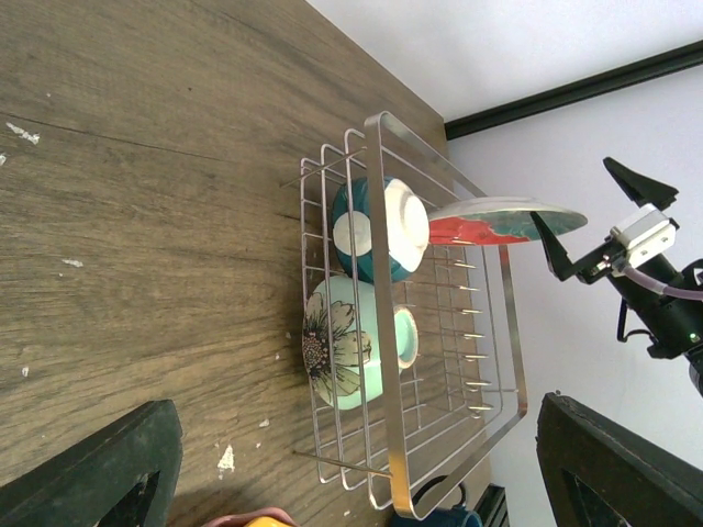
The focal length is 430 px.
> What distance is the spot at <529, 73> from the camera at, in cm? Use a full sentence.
From the lens, the spot at <529, 73> is about 71.7 centimetres away.
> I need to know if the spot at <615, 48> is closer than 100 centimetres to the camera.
yes
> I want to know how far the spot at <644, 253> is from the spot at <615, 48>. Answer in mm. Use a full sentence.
The spot at <644, 253> and the spot at <615, 48> are 451 millimetres apart.
